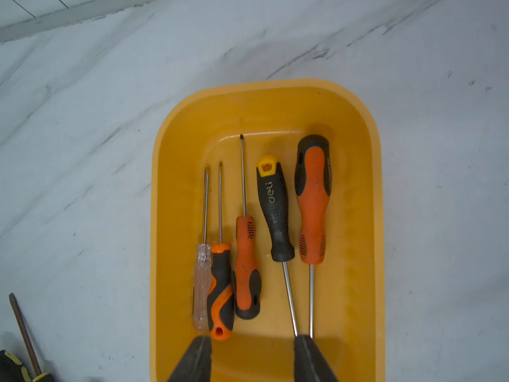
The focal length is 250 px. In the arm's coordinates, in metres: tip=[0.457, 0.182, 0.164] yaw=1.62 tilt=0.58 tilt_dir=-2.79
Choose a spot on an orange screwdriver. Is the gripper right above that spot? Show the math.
Orange screwdriver: pixel (313, 171)
Where the gripper would land: (283, 279)
Error right in the picture ≈ 0.026 m
Error up in the picture ≈ 0.086 m
Picture right, in the arm's axes = (cos(yaw), sin(yaw)) = (cos(1.62), sin(1.62)) = (-0.049, 0.999)
Picture up, in the arm's axes = (-sin(yaw), cos(yaw)) = (-0.999, -0.049)
Move = error right · picture right + error up · picture up = 0.026 · (-0.049, 0.999) + 0.086 · (-0.999, -0.049) = (-0.087, 0.022) m
Goal = tip + move = (0.457, 0.182) + (-0.087, 0.022) = (0.370, 0.204) m
Distance to move = √((-0.087)² + 0.022²) = 0.090 m
Lined up (within 0.02 m)? 0.090 ≥ 0.02, so no
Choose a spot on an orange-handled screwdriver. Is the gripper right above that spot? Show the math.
Orange-handled screwdriver: pixel (220, 300)
Where the gripper would land: (283, 279)
Error right in the picture ≈ -0.053 m
Error up in the picture ≈ -0.015 m
Picture right, in the arm's axes = (cos(yaw), sin(yaw)) = (cos(1.62), sin(1.62)) = (-0.049, 0.999)
Picture up, in the arm's axes = (-sin(yaw), cos(yaw)) = (-0.999, -0.049)
Move = error right · picture right + error up · picture up = -0.053 · (-0.049, 0.999) + (-0.015) · (-0.999, -0.049) = (0.018, -0.052) m
Goal = tip + move = (0.457, 0.182) + (0.018, -0.052) = (0.475, 0.130) m
Distance to move = √(0.018² + (-0.052)²) = 0.055 m
Lined up (within 0.02 m)? 0.055 ≥ 0.02, so no
